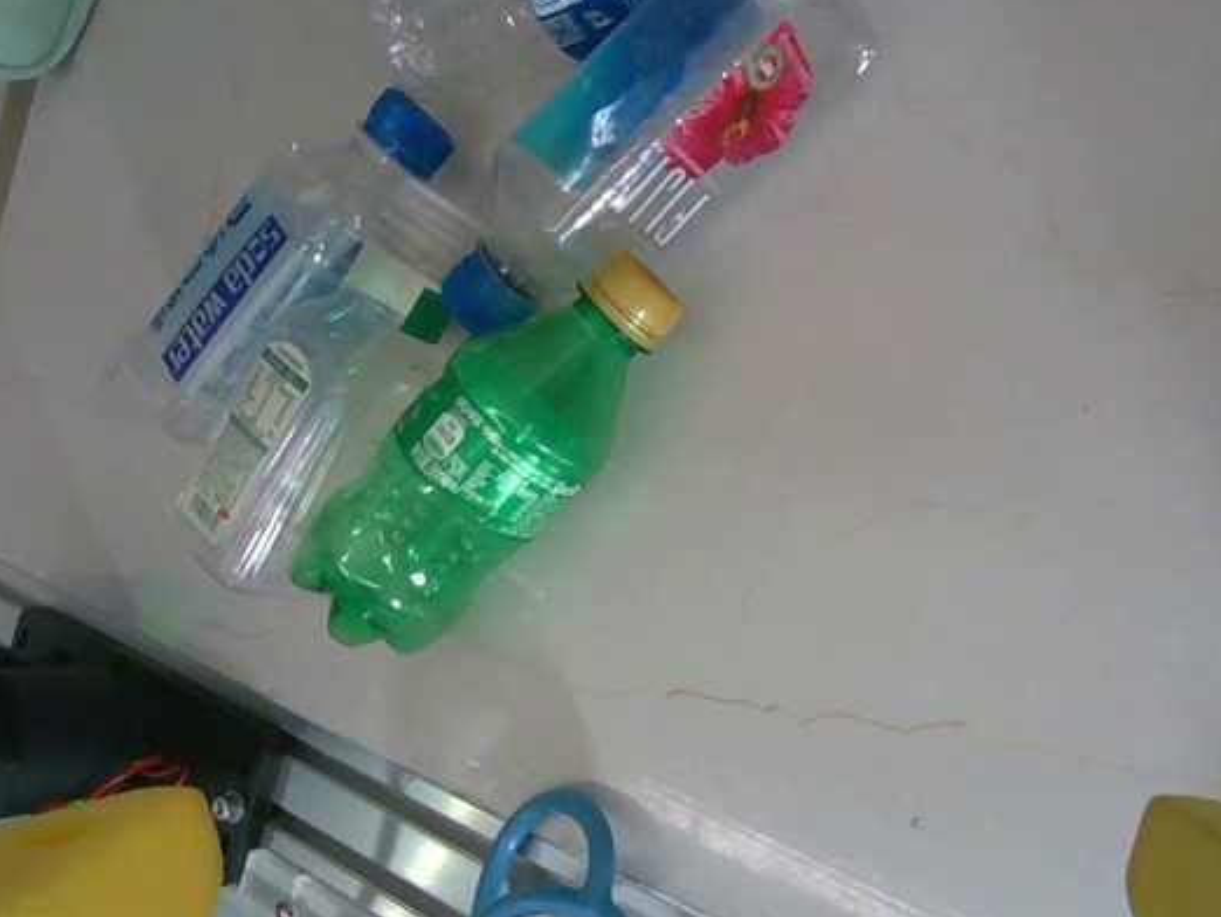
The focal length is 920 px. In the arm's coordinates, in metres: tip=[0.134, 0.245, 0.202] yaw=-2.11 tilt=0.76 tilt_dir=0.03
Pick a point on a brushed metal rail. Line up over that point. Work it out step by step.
Brushed metal rail: pixel (389, 815)
Going straight down, the gripper lands at: (974, 724)
Error right in the picture ≈ -0.220 m
Error up in the picture ≈ -0.044 m
Picture right, in the arm's axes = (cos(yaw), sin(yaw)) = (cos(-2.11), sin(-2.11)) = (-0.513, -0.858)
Picture up, in the arm's axes = (-sin(yaw), cos(yaw)) = (0.858, -0.513)
Move = error right * picture right + error up * picture up = -0.220 * (-0.513, -0.858) + (-0.044) * (0.858, -0.513) = (0.075, 0.211) m
Goal = tip + move = (0.134, 0.245) + (0.075, 0.211) = (0.209, 0.456) m
Distance to move = sqrt(0.075^2 + 0.211^2) = 0.224 m
Lined up before the move (within 0.02 m)? 0.224 >= 0.02, so no
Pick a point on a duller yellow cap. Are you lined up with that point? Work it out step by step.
Duller yellow cap: pixel (632, 300)
Going straight down, the gripper lands at: (974, 724)
Error right in the picture ≈ -0.089 m
Error up in the picture ≈ 0.125 m
Picture right, in the arm's axes = (cos(yaw), sin(yaw)) = (cos(-2.11), sin(-2.11)) = (-0.513, -0.858)
Picture up, in the arm's axes = (-sin(yaw), cos(yaw)) = (0.858, -0.513)
Move = error right * picture right + error up * picture up = -0.089 * (-0.513, -0.858) + 0.125 * (0.858, -0.513) = (0.153, 0.012) m
Goal = tip + move = (0.134, 0.245) + (0.153, 0.012) = (0.287, 0.257) m
Distance to move = sqrt(0.153^2 + 0.012^2) = 0.153 m
Lined up (within 0.02 m)? 0.153 >= 0.02, so no
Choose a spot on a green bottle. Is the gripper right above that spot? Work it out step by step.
Green bottle: pixel (468, 478)
Going straight down, the gripper lands at: (974, 724)
Error right in the picture ≈ -0.137 m
Error up in the picture ≈ 0.071 m
Picture right, in the arm's axes = (cos(yaw), sin(yaw)) = (cos(-2.11), sin(-2.11)) = (-0.513, -0.858)
Picture up, in the arm's axes = (-sin(yaw), cos(yaw)) = (0.858, -0.513)
Move = error right * picture right + error up * picture up = -0.137 * (-0.513, -0.858) + 0.071 * (0.858, -0.513) = (0.131, 0.081) m
Goal = tip + move = (0.134, 0.245) + (0.131, 0.081) = (0.265, 0.326) m
Distance to move = sqrt(0.131^2 + 0.081^2) = 0.154 m
Lined up (within 0.02 m)? 0.154 >= 0.02, so no
